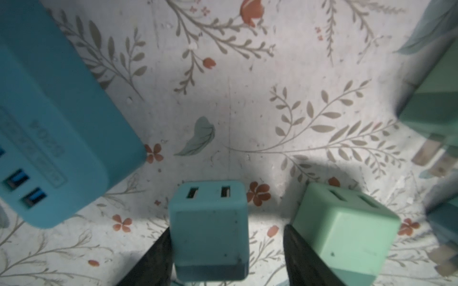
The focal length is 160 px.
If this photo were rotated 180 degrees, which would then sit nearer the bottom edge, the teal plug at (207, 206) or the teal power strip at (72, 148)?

the teal power strip

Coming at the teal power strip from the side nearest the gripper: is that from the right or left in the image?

right

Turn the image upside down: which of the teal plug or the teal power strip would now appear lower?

the teal power strip

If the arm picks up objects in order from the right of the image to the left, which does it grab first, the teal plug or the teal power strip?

the teal plug

